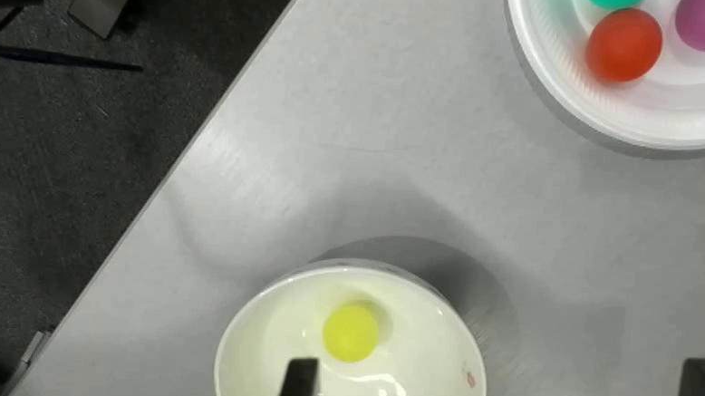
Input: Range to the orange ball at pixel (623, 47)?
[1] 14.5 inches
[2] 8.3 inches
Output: 1
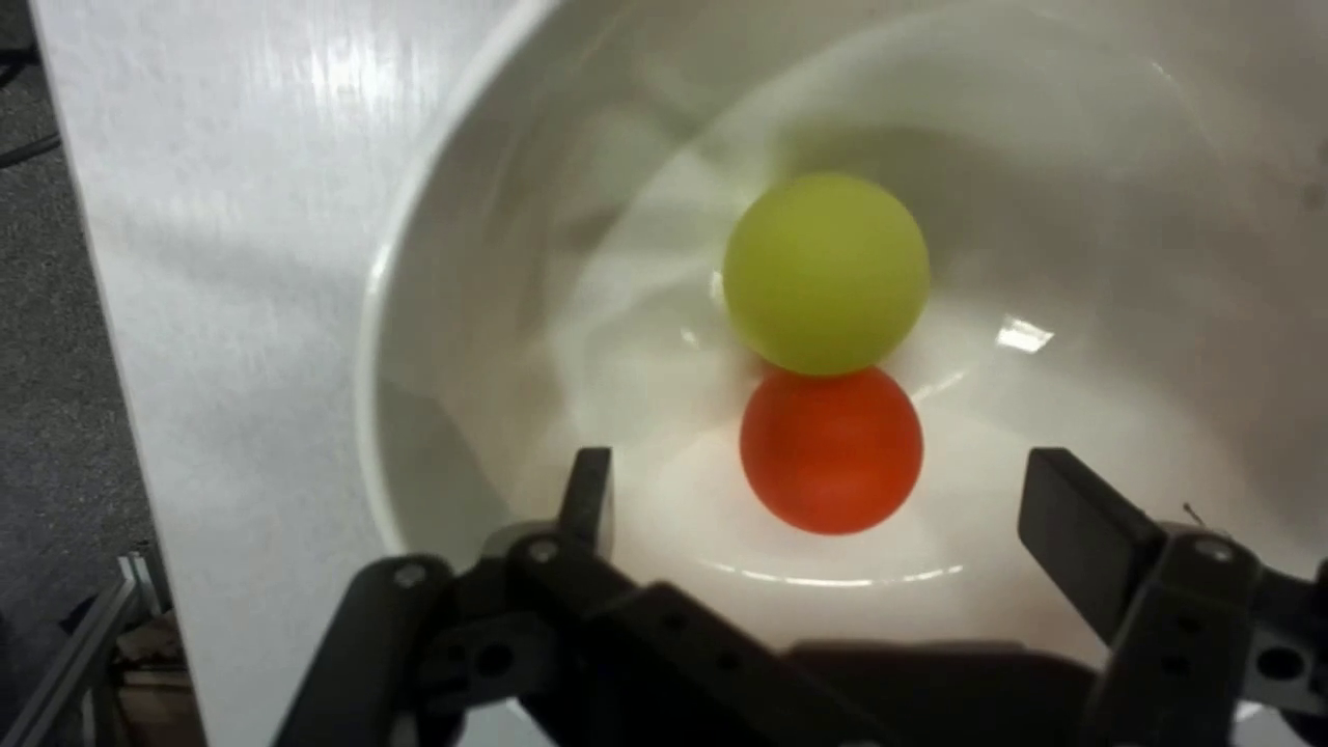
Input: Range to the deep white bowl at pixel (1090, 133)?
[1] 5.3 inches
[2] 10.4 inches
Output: 1
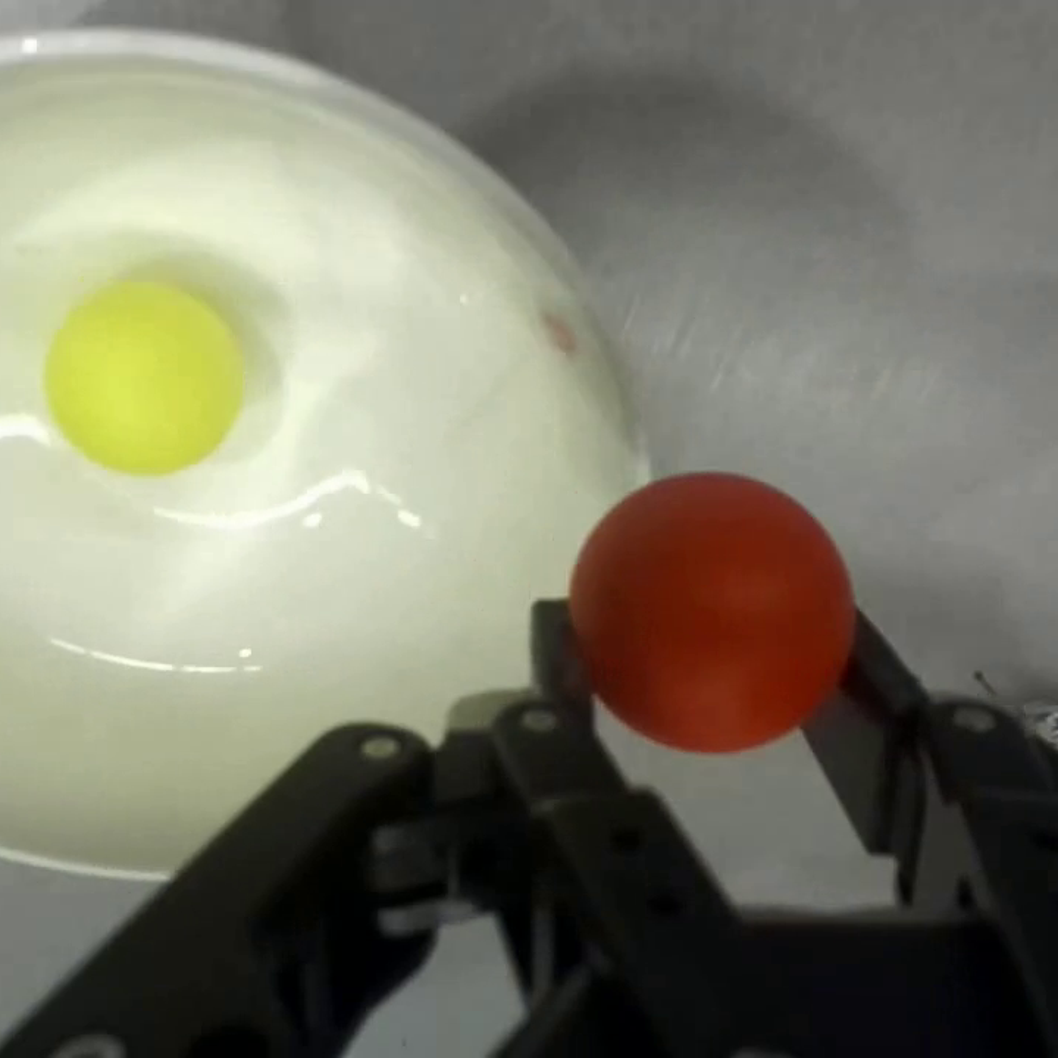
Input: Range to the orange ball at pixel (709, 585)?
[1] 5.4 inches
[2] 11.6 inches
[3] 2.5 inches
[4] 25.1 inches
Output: 1
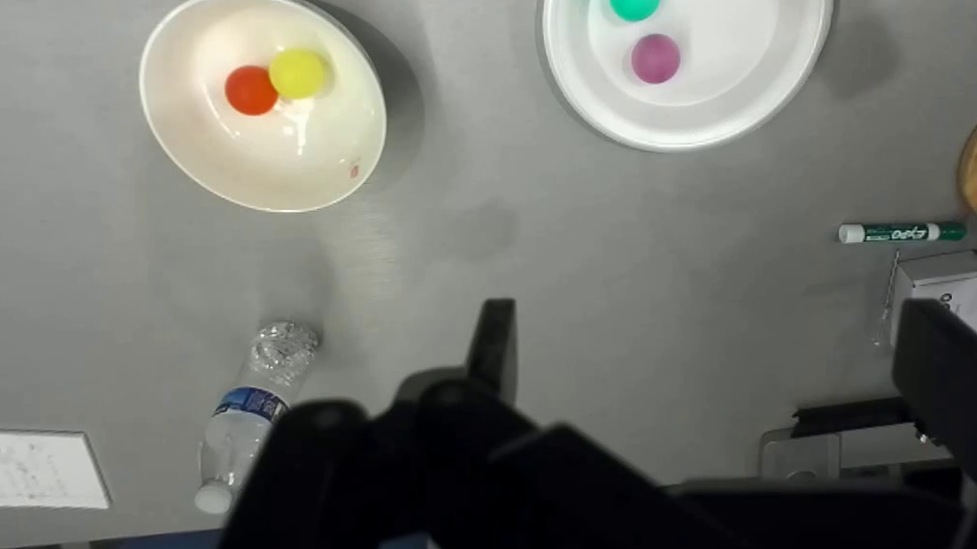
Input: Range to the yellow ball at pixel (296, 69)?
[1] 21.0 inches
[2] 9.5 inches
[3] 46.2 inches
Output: 1
